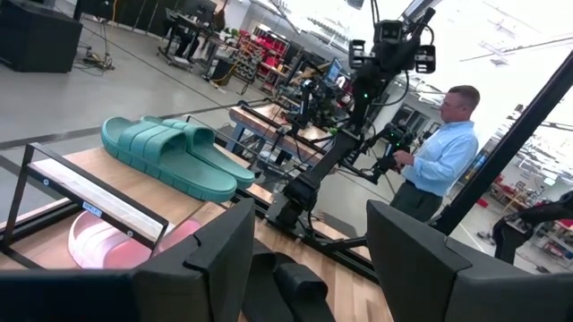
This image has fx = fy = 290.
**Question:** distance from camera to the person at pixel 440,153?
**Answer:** Looks like 174.4 cm.

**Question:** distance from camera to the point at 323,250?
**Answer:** Looks like 82.2 cm.

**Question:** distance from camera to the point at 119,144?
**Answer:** Looks like 46.9 cm.

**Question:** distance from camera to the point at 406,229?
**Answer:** Looks like 7.9 cm.

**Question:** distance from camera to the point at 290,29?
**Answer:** Looks like 475.8 cm.

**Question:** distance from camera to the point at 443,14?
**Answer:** Looks like 415.4 cm.

